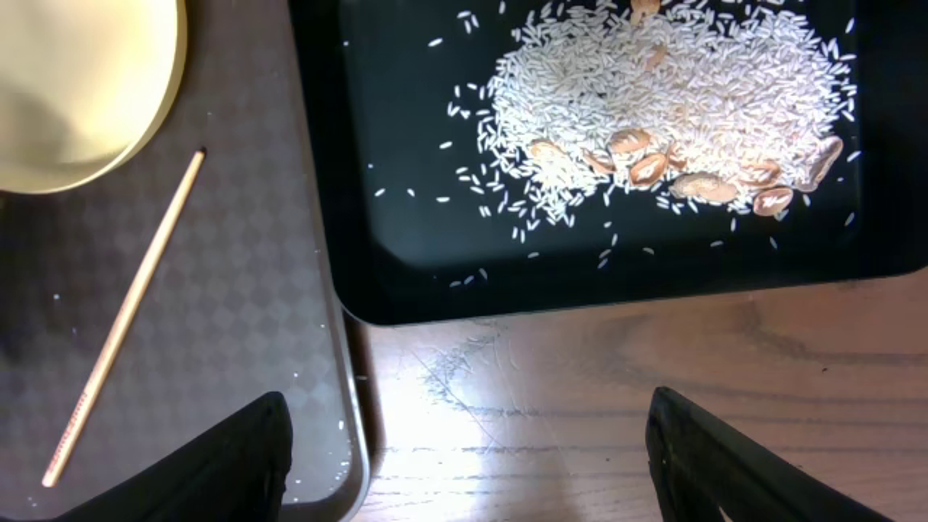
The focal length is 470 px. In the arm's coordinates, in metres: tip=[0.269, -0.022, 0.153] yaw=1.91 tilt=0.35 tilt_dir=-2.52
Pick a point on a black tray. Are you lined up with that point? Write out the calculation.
Black tray: pixel (411, 244)
Going straight down, the gripper lands at: (490, 303)
Gap right in the picture ≈ -0.044 m
Gap up in the picture ≈ 0.028 m
Picture right, in the arm's axes = (cos(yaw), sin(yaw)) = (cos(1.91), sin(1.91)) = (-0.333, 0.943)
Picture up, in the arm's axes = (-sin(yaw), cos(yaw)) = (-0.943, -0.333)
Move = gap right * picture right + gap up * picture up = -0.044 * (-0.333, 0.943) + 0.028 * (-0.943, -0.333) = (-0.012, -0.051) m
New position = tip + move = (0.269, -0.022) + (-0.012, -0.051) = (0.257, -0.073) m
Distance to move = sqrt((-0.012)^2 + (-0.051)^2) = 0.052 m
Lined up (within 0.02 m)? 0.052 >= 0.02, so no
